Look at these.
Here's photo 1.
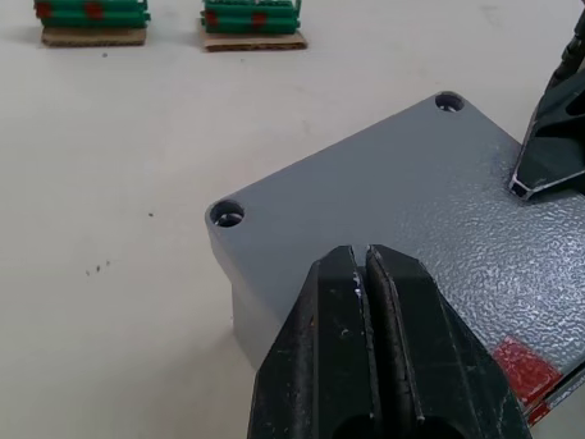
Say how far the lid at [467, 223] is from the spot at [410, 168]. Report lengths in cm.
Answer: Estimated: 2.0 centimeters.
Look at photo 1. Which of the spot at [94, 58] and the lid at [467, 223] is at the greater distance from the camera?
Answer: The spot at [94, 58].
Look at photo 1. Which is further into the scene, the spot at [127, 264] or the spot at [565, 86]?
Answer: The more distant is the spot at [127, 264].
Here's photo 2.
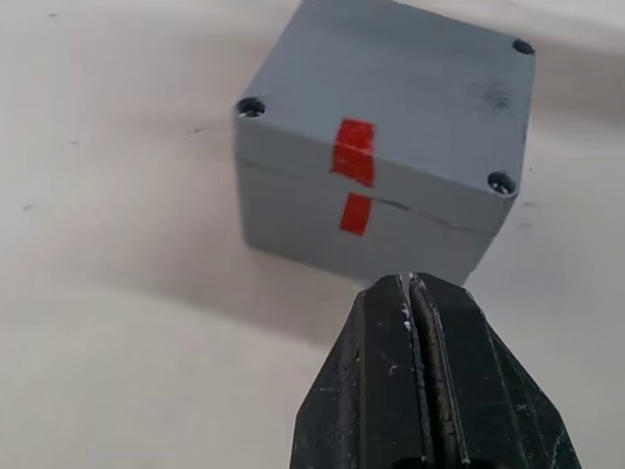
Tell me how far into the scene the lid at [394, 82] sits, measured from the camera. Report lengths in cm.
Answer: Roughly 15.0 centimeters.
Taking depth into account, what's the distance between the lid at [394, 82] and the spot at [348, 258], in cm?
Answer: I get 5.3 centimeters.
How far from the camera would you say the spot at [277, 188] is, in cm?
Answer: 15.1 centimeters, roughly.
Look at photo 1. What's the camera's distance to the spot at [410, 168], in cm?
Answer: Close to 12.0 centimeters.
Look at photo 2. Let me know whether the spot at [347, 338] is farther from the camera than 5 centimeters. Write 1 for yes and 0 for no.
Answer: 1
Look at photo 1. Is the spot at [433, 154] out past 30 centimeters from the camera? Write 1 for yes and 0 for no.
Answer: 0
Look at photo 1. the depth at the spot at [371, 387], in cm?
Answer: About 6.1 centimeters from the camera.
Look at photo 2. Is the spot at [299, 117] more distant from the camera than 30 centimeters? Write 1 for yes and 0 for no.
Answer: 0
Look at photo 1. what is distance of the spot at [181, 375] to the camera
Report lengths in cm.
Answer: Approximately 14.3 centimeters.
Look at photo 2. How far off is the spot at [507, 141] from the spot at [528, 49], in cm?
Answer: My estimate is 4.6 centimeters.
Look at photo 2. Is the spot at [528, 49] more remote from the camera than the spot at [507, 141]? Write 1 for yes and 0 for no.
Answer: 1
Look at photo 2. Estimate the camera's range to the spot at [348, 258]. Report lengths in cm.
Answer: Estimated at 16.8 centimeters.
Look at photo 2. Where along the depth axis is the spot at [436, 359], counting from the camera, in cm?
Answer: Approximately 6.8 centimeters.
